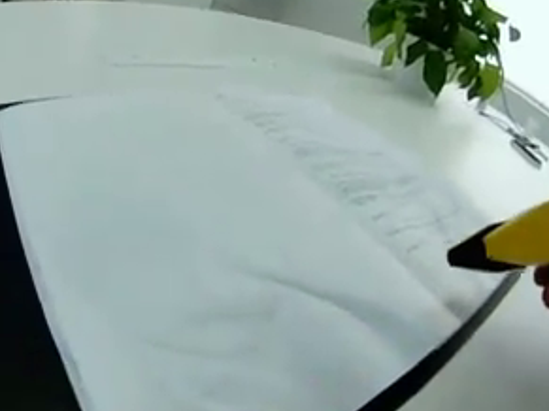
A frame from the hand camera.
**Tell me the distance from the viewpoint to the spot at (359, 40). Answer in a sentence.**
The z-distance from the camera to the spot at (359, 40) is 264.5cm.

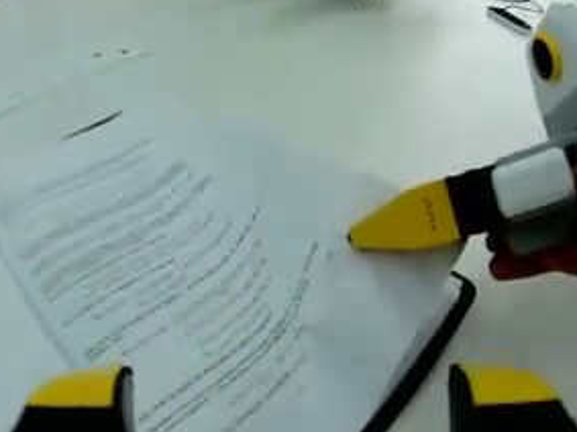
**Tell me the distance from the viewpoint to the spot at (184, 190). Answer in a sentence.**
The z-distance from the camera to the spot at (184, 190) is 28.4cm.

